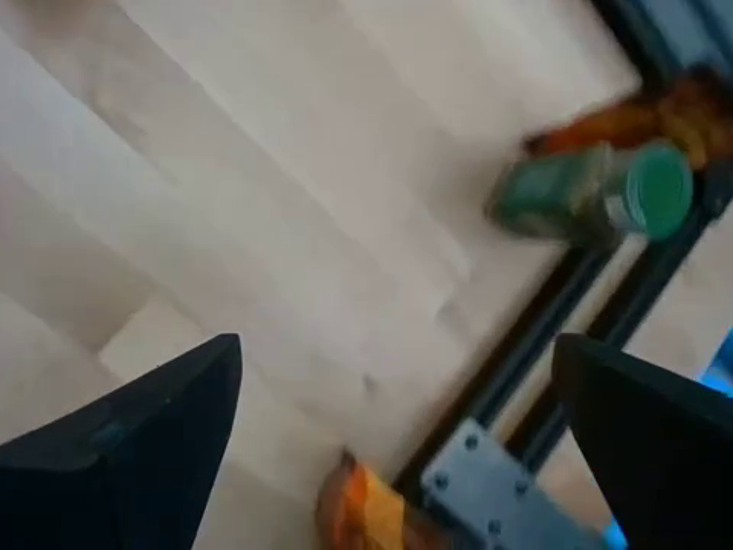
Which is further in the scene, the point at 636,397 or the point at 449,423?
the point at 449,423

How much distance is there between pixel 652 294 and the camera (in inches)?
14.51

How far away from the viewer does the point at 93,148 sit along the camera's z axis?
24.2 centimetres

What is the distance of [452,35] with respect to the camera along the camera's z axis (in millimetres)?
312

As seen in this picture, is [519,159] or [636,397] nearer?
[636,397]

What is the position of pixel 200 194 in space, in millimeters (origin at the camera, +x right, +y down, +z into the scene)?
(-89, -43, 263)

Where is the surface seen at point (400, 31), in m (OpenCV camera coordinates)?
(0.021, -0.147, 0.299)

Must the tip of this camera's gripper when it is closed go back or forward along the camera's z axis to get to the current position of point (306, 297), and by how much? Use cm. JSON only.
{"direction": "forward", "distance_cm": 18.0}

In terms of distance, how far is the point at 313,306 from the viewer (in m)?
0.29

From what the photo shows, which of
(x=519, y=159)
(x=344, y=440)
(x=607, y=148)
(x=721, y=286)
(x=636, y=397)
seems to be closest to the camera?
(x=636, y=397)

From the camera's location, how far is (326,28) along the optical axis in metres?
0.28

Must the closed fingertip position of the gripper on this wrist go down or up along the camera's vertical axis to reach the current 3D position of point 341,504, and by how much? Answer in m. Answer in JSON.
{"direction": "down", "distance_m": 0.111}

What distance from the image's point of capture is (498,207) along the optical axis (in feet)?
1.06

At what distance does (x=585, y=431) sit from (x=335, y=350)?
0.21 m

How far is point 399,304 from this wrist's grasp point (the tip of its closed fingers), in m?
0.20

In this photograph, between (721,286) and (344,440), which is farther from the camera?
(721,286)

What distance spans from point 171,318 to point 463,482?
0.20 m

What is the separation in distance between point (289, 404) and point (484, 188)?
0.608ft

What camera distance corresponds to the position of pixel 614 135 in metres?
0.29

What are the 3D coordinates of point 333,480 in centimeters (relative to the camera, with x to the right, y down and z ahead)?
(-2.0, 12.4, 29.8)

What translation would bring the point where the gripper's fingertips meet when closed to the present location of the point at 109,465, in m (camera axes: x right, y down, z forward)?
(-0.038, 0.004, -0.052)

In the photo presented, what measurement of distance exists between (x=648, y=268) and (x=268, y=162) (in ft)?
0.94

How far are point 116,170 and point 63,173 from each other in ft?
0.08

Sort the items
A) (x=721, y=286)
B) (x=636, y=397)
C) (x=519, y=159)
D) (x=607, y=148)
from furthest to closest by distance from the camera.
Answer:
(x=721, y=286)
(x=519, y=159)
(x=607, y=148)
(x=636, y=397)

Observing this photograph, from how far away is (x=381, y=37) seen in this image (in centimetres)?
29.4

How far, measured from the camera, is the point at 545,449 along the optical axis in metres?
0.34

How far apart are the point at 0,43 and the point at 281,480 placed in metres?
0.27
